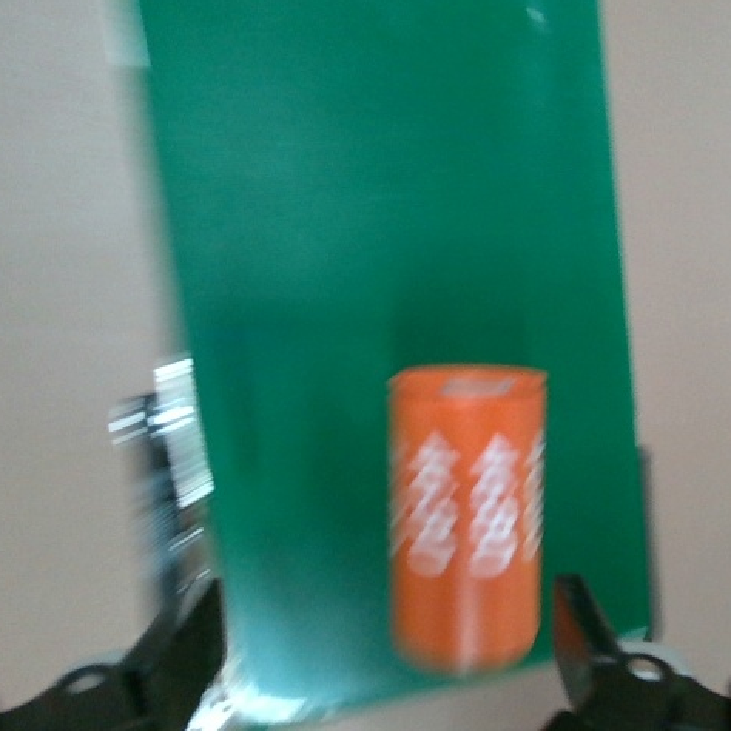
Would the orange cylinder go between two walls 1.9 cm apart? No.
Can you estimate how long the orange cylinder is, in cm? 8.2 cm.
